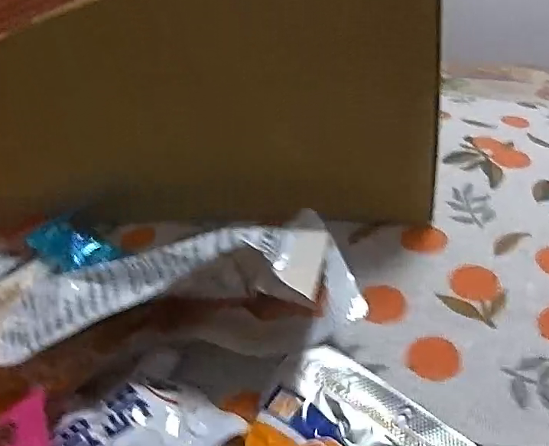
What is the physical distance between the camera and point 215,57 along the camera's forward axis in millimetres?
183

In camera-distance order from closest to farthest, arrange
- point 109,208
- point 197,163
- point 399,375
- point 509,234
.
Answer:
point 399,375
point 509,234
point 197,163
point 109,208

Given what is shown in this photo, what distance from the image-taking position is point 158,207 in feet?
0.797

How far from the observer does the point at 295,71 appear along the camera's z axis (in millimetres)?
179

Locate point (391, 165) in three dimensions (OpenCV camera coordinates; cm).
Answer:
(4.8, -2.5, 19.4)

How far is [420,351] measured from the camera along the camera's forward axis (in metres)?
0.151

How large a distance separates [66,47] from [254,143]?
3.96 inches

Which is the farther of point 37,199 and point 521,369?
point 37,199

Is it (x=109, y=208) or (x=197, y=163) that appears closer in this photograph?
(x=197, y=163)

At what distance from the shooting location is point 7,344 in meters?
0.145

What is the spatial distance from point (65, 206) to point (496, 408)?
243 mm

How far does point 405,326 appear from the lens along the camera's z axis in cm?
16.1

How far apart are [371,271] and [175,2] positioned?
0.447 feet

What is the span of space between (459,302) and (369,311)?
35 millimetres

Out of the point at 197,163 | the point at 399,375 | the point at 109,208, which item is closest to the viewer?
the point at 399,375

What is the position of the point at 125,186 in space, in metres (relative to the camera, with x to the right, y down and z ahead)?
(-0.077, -0.022, 0.238)

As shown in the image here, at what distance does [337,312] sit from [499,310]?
6.4 centimetres

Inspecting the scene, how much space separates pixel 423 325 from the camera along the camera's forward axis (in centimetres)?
16.0

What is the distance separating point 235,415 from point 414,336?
6.8 cm

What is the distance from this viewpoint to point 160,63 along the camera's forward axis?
0.622 feet

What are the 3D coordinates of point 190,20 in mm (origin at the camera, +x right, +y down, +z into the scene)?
(-35, -82, 175)

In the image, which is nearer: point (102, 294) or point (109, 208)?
point (102, 294)

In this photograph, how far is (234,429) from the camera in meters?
0.127
